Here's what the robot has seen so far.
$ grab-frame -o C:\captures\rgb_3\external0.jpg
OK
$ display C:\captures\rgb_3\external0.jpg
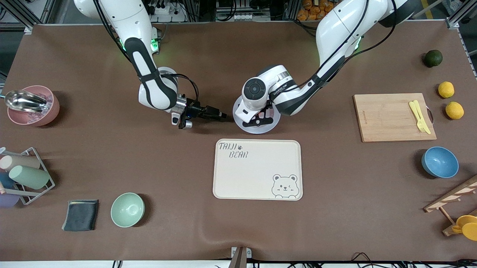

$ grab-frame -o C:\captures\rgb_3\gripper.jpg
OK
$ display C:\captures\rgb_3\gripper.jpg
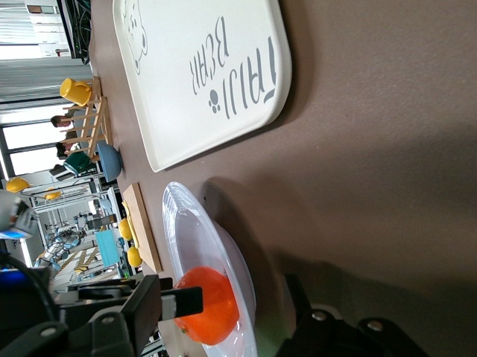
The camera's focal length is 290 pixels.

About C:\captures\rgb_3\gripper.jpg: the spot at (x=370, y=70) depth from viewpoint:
117 millimetres
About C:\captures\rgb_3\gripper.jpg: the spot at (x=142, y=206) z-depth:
741 millimetres
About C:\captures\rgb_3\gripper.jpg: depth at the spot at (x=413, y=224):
116 millimetres
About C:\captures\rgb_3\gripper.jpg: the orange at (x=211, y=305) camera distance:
242 millimetres
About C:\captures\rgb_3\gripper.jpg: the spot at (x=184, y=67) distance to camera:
278 millimetres
